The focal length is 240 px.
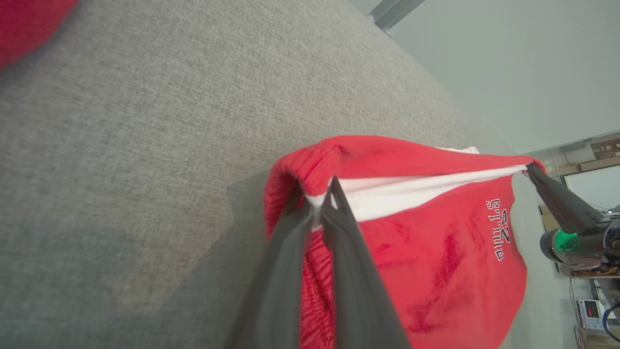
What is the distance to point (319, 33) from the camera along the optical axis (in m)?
0.190

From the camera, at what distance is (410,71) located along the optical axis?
27.7 centimetres

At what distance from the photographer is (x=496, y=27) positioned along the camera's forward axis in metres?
0.541

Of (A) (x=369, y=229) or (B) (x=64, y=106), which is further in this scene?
(A) (x=369, y=229)

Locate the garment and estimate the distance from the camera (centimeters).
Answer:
(436, 252), 18.2 centimeters

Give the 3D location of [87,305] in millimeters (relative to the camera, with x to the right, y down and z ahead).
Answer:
(-78, 49, 78)

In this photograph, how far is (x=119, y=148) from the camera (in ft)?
0.307

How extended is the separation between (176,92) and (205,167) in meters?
0.039

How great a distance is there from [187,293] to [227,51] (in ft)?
0.410

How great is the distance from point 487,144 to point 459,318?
0.309 meters

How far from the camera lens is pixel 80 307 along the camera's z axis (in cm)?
7.7

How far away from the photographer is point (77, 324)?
0.247 feet

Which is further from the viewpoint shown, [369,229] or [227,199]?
[369,229]

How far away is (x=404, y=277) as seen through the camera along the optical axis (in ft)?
0.519

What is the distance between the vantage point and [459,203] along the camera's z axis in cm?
21.8

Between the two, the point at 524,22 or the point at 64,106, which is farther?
the point at 524,22

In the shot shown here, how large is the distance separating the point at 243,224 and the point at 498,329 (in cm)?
25.8

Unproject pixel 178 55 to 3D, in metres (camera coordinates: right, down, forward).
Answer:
(-0.066, -0.056, 0.117)
